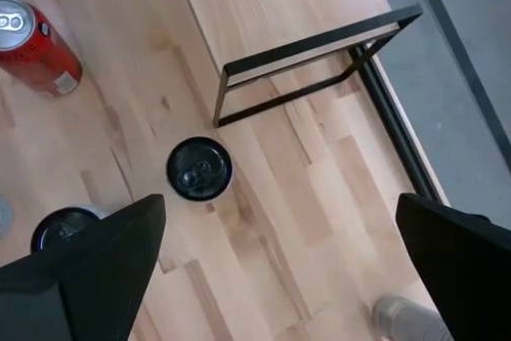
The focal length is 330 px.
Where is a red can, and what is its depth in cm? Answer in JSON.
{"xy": [16, 38], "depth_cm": 29.5}
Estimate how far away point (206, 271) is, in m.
0.41
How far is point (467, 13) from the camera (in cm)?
163.1
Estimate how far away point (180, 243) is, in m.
0.41
